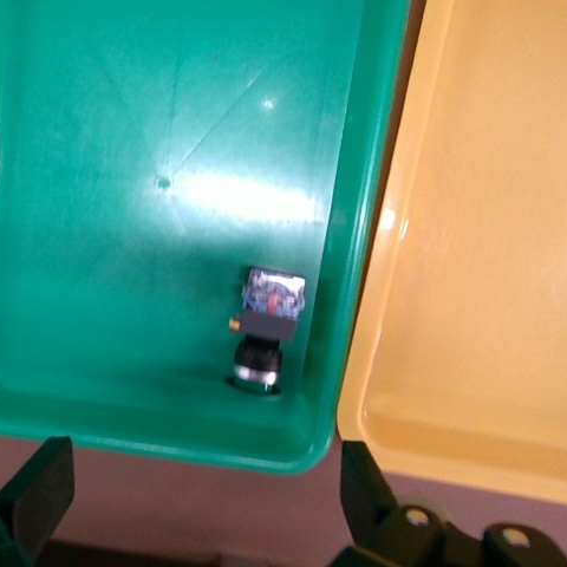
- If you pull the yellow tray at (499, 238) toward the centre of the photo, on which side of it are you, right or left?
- Left
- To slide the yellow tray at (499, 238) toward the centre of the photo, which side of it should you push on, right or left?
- Right
